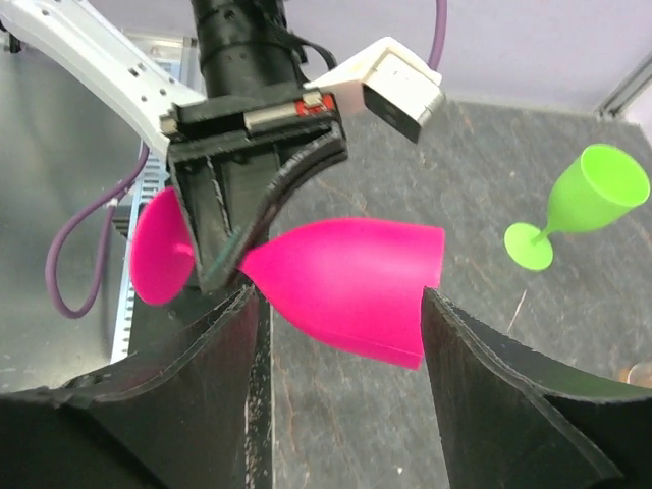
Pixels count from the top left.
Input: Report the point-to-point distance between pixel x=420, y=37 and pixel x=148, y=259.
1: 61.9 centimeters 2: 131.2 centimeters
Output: 1
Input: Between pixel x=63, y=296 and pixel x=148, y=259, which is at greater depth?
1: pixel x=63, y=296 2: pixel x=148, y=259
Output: 1
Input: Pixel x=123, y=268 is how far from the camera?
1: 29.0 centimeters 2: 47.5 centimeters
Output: 2
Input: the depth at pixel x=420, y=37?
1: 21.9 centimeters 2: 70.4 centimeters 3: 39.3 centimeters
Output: 2
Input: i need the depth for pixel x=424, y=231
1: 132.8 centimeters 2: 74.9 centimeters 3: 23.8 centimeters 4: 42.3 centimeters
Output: 3
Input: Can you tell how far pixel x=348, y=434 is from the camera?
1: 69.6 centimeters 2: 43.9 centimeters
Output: 2
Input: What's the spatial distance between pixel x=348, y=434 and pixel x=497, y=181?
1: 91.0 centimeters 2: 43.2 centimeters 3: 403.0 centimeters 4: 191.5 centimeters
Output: 2
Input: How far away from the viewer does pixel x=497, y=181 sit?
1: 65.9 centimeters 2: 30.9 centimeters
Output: 1
